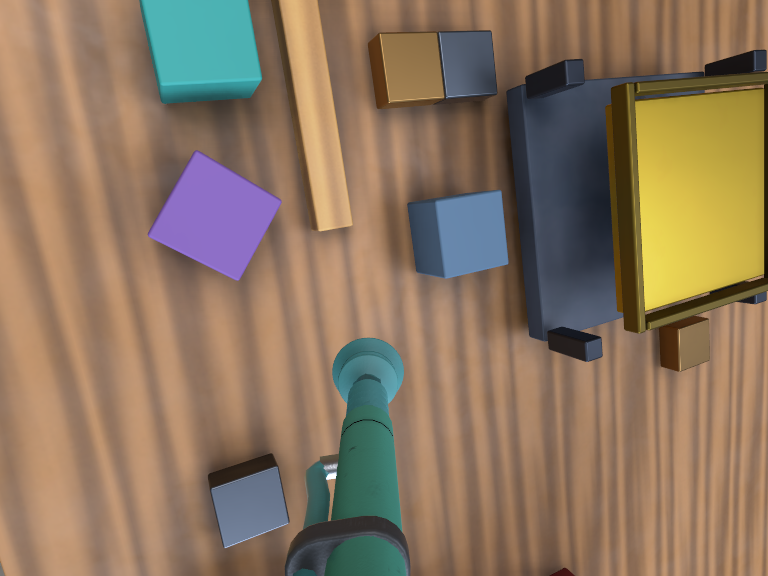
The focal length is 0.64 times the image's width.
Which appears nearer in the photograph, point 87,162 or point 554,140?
point 87,162

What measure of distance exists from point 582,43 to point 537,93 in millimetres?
131

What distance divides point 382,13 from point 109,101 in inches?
8.22

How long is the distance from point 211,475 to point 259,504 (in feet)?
0.137

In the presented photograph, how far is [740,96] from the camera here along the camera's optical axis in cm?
40.0

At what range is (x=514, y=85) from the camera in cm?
43.9

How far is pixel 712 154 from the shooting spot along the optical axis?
396 millimetres

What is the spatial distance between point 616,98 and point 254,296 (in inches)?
11.62

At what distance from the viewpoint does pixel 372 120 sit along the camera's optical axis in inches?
15.42

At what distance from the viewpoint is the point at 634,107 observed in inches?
13.45

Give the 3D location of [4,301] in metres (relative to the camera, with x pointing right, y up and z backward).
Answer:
(-0.238, -0.008, -0.312)

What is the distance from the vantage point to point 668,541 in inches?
23.66

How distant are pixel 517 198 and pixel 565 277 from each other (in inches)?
3.26

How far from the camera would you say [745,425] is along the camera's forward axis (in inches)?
24.97

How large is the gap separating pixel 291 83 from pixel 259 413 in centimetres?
24.5

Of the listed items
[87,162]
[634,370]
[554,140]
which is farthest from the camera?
[634,370]

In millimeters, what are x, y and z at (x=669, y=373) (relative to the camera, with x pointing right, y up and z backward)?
(325, -97, -565)

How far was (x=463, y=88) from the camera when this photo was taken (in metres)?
0.393

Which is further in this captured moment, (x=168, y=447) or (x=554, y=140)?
(x=554, y=140)

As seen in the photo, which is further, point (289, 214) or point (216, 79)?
point (289, 214)

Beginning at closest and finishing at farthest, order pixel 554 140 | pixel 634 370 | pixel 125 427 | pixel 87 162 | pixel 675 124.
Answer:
pixel 87 162
pixel 125 427
pixel 675 124
pixel 554 140
pixel 634 370

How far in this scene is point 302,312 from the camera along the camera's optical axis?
0.388 m

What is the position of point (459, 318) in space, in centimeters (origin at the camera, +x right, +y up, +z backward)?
(6.8, -2.7, -44.5)
